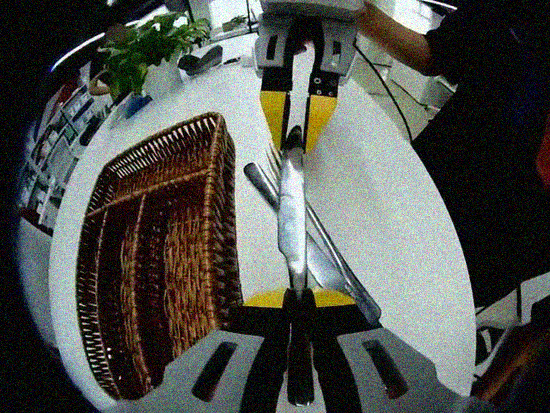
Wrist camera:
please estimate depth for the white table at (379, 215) ~164 millimeters
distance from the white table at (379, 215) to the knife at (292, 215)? ~93 millimeters
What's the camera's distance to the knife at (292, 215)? ~125 millimeters
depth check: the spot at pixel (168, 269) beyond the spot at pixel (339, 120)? nope
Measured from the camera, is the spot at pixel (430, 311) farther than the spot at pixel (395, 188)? nope
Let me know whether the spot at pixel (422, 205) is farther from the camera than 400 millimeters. nope
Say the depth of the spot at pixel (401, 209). ~165 millimeters
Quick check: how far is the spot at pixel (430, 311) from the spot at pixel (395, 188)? ~136 millimeters
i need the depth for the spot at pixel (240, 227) ~167 millimeters
